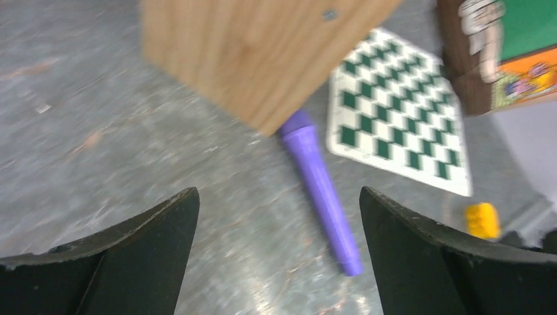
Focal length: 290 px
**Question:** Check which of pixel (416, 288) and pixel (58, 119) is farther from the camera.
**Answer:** pixel (58, 119)

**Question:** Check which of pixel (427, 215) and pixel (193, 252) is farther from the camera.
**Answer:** pixel (427, 215)

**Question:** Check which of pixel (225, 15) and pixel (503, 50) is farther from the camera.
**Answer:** pixel (225, 15)

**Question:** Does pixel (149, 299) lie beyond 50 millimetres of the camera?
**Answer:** yes

